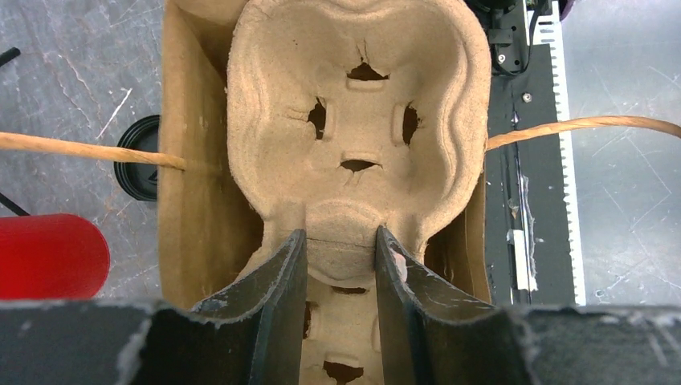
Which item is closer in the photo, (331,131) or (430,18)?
(430,18)

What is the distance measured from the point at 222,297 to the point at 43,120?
0.451m

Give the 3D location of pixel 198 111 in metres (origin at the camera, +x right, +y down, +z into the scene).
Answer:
(-0.063, -0.035, 0.148)

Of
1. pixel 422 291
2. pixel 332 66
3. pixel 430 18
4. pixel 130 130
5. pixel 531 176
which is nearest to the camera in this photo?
pixel 422 291

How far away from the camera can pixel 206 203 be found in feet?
0.529

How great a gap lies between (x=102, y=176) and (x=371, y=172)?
0.366 meters

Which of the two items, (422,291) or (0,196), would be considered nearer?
(422,291)

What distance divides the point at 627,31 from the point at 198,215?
519mm

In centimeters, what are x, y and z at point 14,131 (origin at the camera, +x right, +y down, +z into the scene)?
(-37.0, -6.9, 38.5)

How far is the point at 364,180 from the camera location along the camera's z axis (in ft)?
0.515

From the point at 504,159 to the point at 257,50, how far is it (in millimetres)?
351

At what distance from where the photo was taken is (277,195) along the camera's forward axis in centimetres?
14.6

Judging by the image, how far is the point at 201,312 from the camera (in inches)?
2.60

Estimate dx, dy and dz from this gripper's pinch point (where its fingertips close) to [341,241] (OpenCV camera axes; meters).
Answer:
(0.000, 0.001, -0.007)

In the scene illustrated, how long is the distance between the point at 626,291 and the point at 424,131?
0.423 m

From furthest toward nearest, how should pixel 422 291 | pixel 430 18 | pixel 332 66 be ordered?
pixel 332 66
pixel 430 18
pixel 422 291

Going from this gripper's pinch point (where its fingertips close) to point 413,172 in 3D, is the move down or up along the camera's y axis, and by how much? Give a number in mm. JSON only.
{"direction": "up", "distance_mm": 28}

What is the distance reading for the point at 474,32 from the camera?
12.2 centimetres

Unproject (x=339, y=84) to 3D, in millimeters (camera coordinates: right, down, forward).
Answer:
(-3, -51, 163)

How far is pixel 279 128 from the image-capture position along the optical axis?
0.148 m

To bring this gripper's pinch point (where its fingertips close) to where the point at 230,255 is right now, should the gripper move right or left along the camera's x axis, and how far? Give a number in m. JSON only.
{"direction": "left", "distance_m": 0.060}

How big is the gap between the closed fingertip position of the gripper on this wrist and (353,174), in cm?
3.0

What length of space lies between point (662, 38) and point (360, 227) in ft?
1.650

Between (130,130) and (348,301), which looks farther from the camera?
(130,130)

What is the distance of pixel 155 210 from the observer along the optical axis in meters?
0.390

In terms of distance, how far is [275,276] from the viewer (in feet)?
0.305

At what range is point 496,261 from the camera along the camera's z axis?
0.404 metres
